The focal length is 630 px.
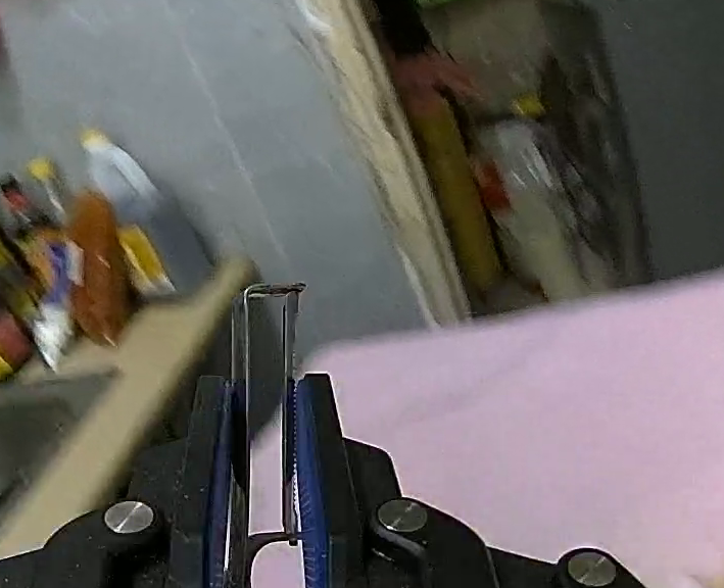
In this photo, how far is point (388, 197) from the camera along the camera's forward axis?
79.6 cm

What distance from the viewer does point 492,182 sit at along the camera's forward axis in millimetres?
1652

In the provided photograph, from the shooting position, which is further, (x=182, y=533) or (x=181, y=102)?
(x=181, y=102)

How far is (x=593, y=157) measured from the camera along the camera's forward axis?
4.922ft

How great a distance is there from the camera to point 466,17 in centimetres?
185.3

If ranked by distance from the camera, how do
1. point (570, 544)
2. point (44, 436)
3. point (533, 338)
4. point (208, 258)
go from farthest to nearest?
point (208, 258)
point (44, 436)
point (533, 338)
point (570, 544)

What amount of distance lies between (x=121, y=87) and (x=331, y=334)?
45.7 centimetres

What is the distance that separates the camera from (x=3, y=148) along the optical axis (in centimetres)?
83.7

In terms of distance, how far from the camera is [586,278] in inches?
71.62

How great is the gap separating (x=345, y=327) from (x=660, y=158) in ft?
2.167

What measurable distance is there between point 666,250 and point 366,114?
28.81 inches

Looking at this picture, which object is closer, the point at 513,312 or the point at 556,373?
the point at 556,373

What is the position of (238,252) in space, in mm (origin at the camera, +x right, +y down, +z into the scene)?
(-172, -57, 865)

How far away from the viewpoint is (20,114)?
2.636ft

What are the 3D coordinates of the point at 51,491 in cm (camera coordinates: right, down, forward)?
(-28.3, 19.4, 52.0)

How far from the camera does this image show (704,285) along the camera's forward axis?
0.462m

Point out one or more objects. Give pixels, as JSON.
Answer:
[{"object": "thin wire-framed metal utensil", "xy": [270, 302]}]

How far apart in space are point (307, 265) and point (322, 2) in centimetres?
35.2
